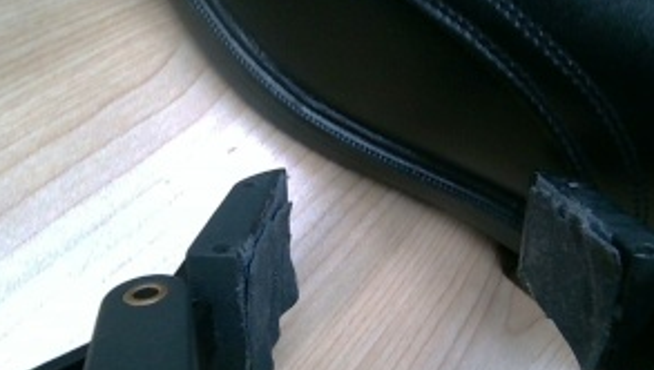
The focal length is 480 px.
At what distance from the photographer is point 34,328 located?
11.4cm

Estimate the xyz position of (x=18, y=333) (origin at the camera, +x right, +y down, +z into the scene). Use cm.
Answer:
(-7.0, 3.4, 11.3)

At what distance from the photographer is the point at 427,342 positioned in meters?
0.131

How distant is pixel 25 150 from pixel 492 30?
0.118 meters

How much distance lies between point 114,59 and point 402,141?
0.283ft

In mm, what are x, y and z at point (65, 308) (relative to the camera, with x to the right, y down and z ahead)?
(-61, 29, 117)

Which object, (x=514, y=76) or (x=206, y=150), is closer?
(x=514, y=76)

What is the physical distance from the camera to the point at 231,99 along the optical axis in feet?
0.481

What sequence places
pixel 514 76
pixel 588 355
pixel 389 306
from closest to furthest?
pixel 588 355 < pixel 514 76 < pixel 389 306

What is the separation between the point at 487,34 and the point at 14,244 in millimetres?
119

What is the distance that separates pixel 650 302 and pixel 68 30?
157mm

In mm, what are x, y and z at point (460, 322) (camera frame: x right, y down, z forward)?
(38, 39, 134)

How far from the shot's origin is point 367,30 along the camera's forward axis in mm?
112

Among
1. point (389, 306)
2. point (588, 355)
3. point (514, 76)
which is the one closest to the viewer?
point (588, 355)

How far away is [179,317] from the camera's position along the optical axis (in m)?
0.066

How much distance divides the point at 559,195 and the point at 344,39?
62mm

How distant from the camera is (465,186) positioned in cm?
12.7

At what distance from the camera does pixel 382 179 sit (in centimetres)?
14.2

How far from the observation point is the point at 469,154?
0.114 metres

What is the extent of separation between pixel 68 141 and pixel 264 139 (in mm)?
52

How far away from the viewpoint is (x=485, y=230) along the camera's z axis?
0.134 meters

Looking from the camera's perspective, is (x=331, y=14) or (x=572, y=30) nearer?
(x=572, y=30)

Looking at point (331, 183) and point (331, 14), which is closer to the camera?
point (331, 14)
